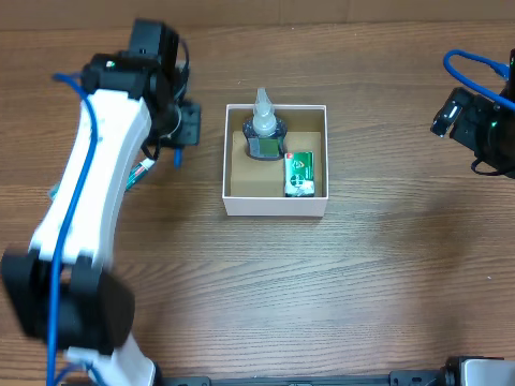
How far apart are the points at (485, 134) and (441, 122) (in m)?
0.068
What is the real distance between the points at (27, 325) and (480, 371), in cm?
53.9
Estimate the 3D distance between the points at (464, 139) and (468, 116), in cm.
3.1
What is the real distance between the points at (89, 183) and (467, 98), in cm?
49.0
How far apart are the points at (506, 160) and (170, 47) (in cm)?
46.3
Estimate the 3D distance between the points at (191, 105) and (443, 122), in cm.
35.2
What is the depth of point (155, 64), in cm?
53.2
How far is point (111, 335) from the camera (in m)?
0.458
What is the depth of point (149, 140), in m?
0.699
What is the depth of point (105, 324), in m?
0.449
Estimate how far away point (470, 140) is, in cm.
64.6
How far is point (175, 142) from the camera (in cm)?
69.7
